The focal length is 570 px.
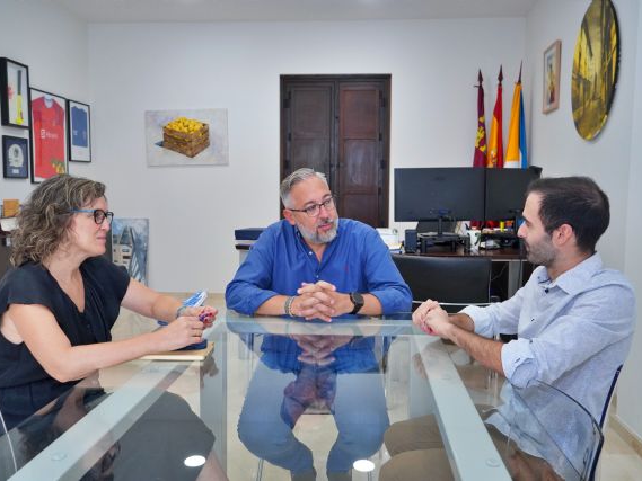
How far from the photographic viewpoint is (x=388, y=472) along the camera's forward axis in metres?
1.28

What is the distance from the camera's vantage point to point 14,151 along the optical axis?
4945mm

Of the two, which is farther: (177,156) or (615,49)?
(177,156)

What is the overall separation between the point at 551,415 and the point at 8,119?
494cm

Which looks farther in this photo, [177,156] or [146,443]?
[177,156]

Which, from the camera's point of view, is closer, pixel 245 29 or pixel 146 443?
pixel 146 443

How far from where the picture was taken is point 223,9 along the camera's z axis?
582 centimetres

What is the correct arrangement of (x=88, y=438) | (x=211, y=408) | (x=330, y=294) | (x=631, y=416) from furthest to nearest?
(x=631, y=416) → (x=330, y=294) → (x=211, y=408) → (x=88, y=438)

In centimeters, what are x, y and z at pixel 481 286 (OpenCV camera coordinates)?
(88, 25, 314)

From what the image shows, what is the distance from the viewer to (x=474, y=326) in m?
1.91

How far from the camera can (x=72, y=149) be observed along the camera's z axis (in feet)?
19.7

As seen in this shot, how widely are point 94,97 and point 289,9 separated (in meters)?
2.47

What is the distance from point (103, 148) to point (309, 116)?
241 cm

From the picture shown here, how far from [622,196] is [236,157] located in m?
4.28

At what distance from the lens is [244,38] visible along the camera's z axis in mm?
6265

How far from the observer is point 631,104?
2.96 metres

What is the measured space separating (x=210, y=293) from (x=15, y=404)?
5024 millimetres

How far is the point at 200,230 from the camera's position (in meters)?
6.53

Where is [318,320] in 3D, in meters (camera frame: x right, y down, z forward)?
(-0.01, 0.29, 2.08)

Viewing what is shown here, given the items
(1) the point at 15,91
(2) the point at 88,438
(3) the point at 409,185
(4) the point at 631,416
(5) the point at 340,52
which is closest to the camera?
(2) the point at 88,438

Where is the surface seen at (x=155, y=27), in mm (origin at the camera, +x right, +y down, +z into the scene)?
(-1843, -2369, 6305)

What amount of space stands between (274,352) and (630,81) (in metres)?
2.39

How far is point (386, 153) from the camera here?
639 cm
